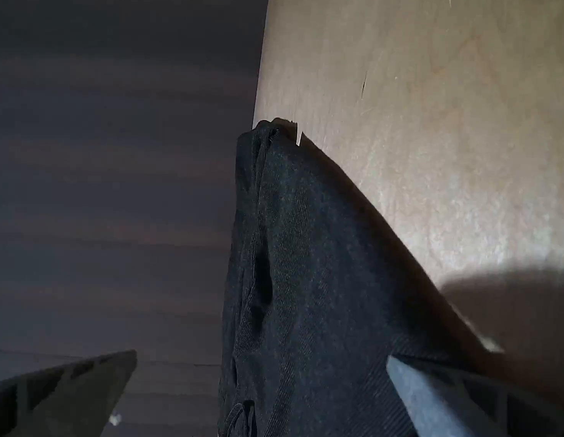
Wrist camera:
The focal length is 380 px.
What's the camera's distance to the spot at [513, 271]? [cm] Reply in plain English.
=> Depth: 9.7 cm.
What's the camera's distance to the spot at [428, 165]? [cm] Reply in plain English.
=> Depth: 14.2 cm.
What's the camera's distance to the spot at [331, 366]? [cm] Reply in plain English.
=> Depth: 19.7 cm.
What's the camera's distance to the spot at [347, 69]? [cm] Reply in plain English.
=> Depth: 22.6 cm.
